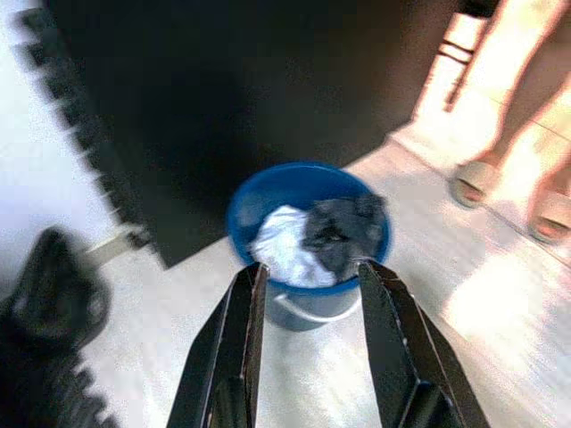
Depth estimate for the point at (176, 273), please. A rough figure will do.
about 879 millimetres
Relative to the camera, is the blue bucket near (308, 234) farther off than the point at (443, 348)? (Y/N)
Y
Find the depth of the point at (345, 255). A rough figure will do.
about 737 millimetres
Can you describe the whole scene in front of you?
My two gripper fingers point towards a blue bucket on a light floor, with crumpled white and dark material inside it. A large dark panel stands behind the bucket, and a blurry dark object is at the left. At the upper right, a person's lower legs and feet in light-coloured footwear are visible in bright light.
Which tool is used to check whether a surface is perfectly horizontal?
A spirit level.
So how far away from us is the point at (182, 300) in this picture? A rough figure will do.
about 841 millimetres
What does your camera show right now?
A blue bucket with white and dark crumpled cloth-like items inside sits on a pale floor, just beyond my two dark gripper fingers.
